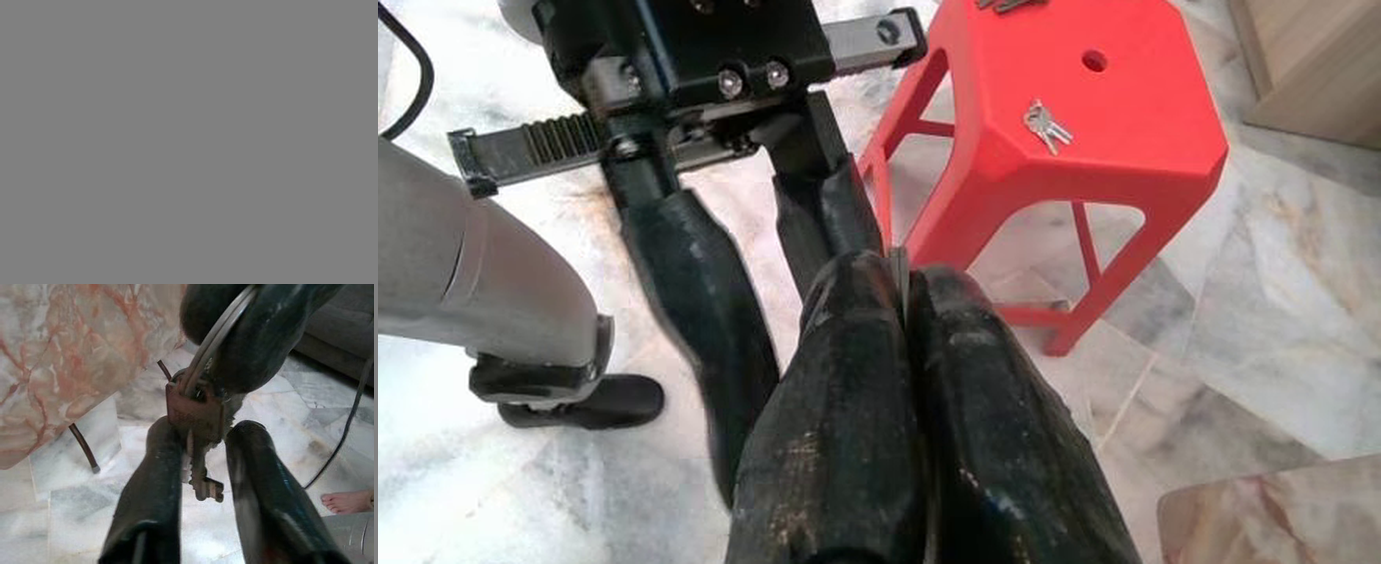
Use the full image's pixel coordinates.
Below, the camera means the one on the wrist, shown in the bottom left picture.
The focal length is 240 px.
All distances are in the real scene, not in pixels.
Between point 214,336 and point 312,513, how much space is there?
0.054 meters

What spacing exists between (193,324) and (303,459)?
112.5 cm

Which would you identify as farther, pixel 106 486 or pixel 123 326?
pixel 106 486

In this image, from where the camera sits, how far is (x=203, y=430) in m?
0.081

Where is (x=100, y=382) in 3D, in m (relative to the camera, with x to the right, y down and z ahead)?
(-0.253, -0.122, 0.667)

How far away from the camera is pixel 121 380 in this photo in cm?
74.3

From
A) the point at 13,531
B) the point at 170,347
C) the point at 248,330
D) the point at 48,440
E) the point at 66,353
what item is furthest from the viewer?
the point at 170,347

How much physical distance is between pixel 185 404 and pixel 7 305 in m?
0.477

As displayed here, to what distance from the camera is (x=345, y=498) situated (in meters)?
0.968

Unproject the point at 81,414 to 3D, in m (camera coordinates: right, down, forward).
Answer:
(-0.306, -0.033, 0.665)

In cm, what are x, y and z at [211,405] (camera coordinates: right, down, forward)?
(0.7, -0.6, 7.4)

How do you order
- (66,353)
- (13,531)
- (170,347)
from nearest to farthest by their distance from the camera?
(66,353) < (13,531) < (170,347)

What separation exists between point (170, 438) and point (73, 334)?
54.8 centimetres

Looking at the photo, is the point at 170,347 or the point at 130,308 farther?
the point at 170,347

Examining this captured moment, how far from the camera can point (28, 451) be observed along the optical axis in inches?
22.35

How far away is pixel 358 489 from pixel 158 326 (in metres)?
1.047

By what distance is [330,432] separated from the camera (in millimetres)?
1179

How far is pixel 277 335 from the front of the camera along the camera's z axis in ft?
0.202

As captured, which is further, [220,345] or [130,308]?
[130,308]

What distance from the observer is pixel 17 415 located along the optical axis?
19.72 inches

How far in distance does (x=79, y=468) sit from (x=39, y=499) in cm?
14.7

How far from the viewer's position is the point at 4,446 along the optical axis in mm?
507

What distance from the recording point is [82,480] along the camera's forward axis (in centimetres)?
80.1
